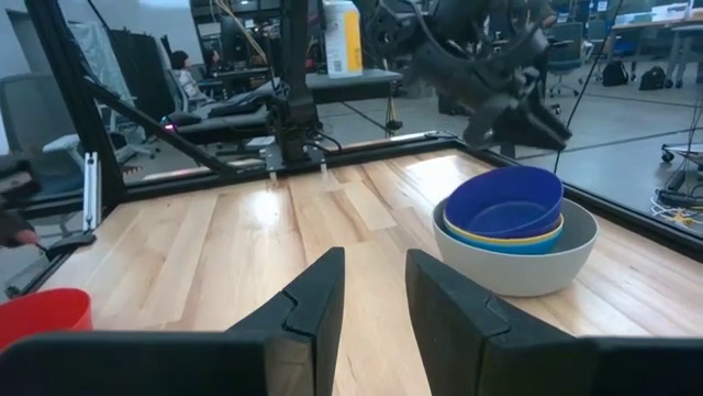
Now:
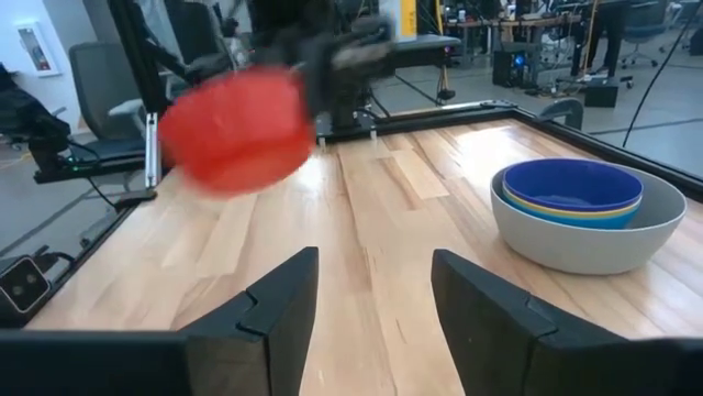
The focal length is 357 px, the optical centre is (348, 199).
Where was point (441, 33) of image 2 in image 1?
[385, 68]
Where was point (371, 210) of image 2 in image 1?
[322, 244]
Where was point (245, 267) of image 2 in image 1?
[193, 313]
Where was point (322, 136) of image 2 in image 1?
[273, 171]
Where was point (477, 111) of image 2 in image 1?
[421, 142]
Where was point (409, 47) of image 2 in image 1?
[356, 82]
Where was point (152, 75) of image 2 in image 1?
[90, 111]
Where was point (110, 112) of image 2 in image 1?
[44, 148]
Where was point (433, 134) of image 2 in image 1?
[381, 165]
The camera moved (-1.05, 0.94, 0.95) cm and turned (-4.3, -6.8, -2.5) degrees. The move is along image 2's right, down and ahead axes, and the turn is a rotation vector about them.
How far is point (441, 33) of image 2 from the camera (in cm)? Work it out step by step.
In image 1: (385, 68)
Lens distortion: small
Corrected for the turn = (385, 68) rotated by (4.3, 6.8, 2.5) degrees = (437, 36)
Disparity in x = 437 - 441 = -4 px, too small to triangulate
Estimated depth: about 129.4 cm
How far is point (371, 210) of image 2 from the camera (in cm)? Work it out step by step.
In image 1: (322, 244)
Lens distortion: small
Corrected for the turn = (322, 244) rotated by (4.3, 6.8, 2.5) degrees = (363, 217)
Disparity in x = 363 - 371 = -8 px, too small to triangulate
Estimated depth: about 47.8 cm
